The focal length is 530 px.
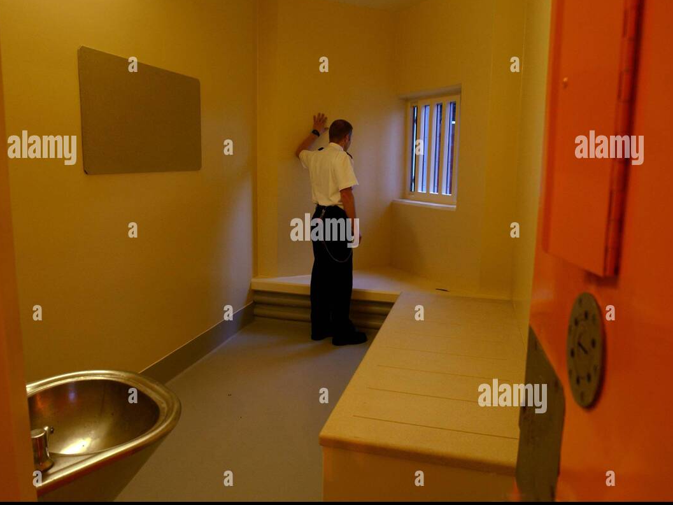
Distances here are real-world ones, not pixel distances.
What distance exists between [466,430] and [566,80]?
1260mm

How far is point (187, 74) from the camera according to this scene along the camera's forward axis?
10.6 ft

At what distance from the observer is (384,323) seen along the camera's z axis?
3009 mm

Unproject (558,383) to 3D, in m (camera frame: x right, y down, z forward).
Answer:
(0.33, 0.20, 0.81)

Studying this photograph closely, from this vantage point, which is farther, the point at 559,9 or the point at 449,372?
the point at 449,372

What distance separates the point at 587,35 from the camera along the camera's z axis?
69 cm

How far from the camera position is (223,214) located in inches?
148

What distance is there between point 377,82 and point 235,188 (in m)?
1.57

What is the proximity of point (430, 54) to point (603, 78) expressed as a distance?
3821 millimetres

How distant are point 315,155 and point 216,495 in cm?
244

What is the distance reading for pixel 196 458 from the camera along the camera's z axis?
95.4 inches

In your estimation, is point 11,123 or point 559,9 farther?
point 11,123

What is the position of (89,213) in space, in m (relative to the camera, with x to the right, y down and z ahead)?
(-1.16, -0.18, 2.47)

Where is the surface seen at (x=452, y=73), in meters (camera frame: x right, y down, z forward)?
(0.85, -1.32, 3.97)

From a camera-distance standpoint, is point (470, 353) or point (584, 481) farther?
point (470, 353)

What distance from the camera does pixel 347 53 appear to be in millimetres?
4389

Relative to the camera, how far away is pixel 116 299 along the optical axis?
271cm

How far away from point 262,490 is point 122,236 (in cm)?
143

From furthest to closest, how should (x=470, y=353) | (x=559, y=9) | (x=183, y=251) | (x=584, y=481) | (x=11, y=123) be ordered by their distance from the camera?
(x=183, y=251)
(x=470, y=353)
(x=11, y=123)
(x=559, y=9)
(x=584, y=481)

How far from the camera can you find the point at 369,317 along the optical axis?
4140 mm

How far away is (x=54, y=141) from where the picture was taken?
2243 mm

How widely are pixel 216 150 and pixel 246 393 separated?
5.36 feet

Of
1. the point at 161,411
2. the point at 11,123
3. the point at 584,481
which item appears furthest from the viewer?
the point at 11,123
